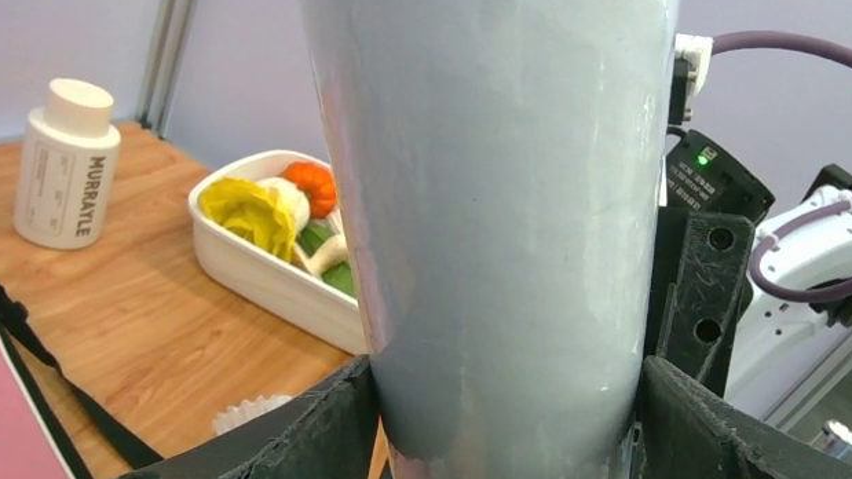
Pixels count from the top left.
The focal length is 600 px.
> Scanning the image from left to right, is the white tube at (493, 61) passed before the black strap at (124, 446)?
No.
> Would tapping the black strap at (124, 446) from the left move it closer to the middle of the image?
Yes.
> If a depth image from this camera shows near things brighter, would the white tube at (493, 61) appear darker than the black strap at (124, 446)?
No.
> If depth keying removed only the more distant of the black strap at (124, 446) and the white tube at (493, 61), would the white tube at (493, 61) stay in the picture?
Yes.
